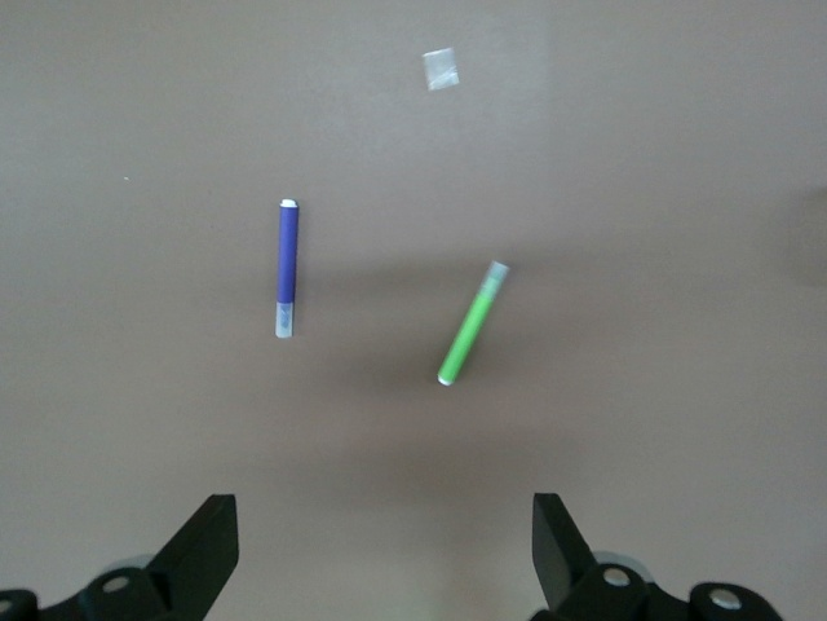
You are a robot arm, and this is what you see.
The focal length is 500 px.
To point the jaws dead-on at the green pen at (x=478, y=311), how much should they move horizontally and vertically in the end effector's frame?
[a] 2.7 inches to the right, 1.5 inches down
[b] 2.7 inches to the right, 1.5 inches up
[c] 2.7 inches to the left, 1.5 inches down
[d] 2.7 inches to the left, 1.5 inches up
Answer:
b
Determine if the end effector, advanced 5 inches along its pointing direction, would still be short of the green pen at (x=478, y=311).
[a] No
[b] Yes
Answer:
b
